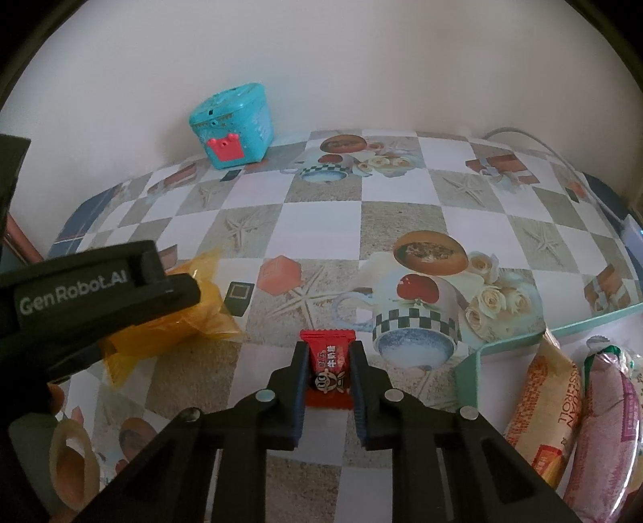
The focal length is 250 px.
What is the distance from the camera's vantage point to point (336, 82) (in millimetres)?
223

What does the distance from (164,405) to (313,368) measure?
4.19 inches

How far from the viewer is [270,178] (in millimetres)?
232

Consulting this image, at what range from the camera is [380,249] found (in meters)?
0.163

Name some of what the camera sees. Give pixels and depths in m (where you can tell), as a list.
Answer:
- pink wrapped snack (607, 434)
- orange-and-white wrapped roll (542, 414)
- pale green tray (502, 346): 0.090 m
- small red wrapped candy (328, 364): 0.108 m
- orange packet (176, 318)

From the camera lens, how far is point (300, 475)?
0.095 metres

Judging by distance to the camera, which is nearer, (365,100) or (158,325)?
(158,325)

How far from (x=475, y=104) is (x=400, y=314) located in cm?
29.7

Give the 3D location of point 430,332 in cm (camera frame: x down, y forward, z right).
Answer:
(2.7, 12.8, 5.8)

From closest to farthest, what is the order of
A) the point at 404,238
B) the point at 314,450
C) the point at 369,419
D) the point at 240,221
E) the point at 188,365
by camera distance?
the point at 369,419 → the point at 314,450 → the point at 188,365 → the point at 404,238 → the point at 240,221

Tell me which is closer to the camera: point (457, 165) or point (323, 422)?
point (323, 422)

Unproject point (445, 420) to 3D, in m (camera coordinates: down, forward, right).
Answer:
(0.044, 0.064, 0.038)

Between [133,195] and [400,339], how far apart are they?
423 millimetres

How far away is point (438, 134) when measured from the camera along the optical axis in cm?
24.4

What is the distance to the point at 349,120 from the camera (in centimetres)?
26.5

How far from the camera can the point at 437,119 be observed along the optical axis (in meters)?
0.242

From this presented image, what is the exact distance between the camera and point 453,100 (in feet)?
0.705

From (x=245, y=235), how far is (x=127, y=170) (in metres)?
0.394
